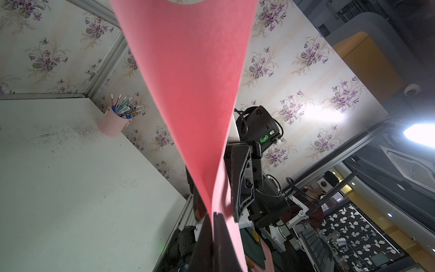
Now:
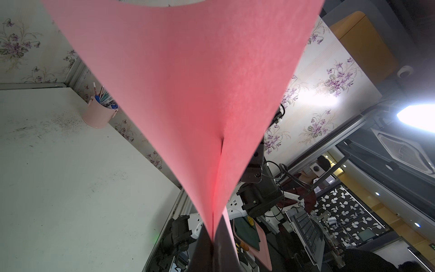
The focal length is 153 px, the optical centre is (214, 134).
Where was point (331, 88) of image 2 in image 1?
[337, 105]
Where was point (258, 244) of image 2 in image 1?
[264, 262]
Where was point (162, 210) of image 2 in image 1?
[168, 220]
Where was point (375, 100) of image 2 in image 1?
[382, 118]
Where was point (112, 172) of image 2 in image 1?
[123, 180]
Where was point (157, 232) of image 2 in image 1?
[163, 242]
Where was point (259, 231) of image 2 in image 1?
[264, 248]
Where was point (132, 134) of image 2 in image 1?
[142, 144]
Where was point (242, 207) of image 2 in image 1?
[249, 218]
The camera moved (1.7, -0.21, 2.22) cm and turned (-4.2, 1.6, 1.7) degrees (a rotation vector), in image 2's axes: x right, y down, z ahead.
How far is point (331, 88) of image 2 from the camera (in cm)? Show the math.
Same point in image 1: (337, 105)
Lens distortion: small
Without the rotation = (337, 105) rotated by (4.2, -1.6, -1.7) degrees = (331, 90)
Shift in y = 90 − 88 = 2 px, too small to triangulate
Depth ≈ 63.7 cm
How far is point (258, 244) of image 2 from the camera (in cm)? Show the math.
Same point in image 1: (264, 262)
Lens distortion: small, but non-square pixels can throw off triangulation
Depth ≈ 99.0 cm
